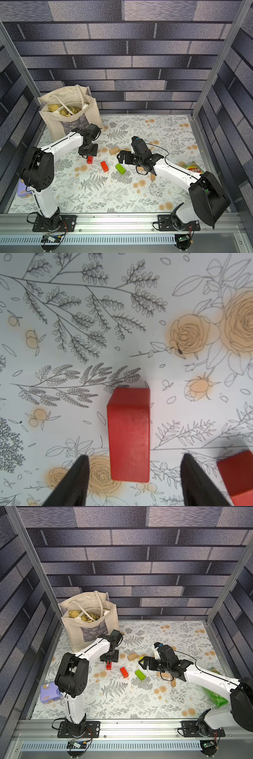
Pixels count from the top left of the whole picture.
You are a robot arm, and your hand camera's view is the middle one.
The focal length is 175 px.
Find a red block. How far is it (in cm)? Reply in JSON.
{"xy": [128, 438], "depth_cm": 11.8}
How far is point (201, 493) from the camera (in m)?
0.065
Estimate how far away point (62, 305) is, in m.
0.129
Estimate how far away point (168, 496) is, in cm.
16.3
